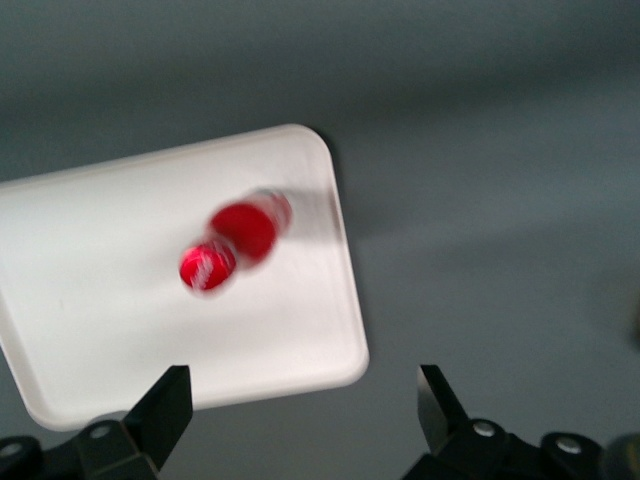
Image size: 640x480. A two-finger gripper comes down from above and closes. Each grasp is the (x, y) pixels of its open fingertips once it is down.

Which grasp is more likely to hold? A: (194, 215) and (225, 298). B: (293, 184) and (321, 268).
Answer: A

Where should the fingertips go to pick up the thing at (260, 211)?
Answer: [[221, 201], [242, 303]]

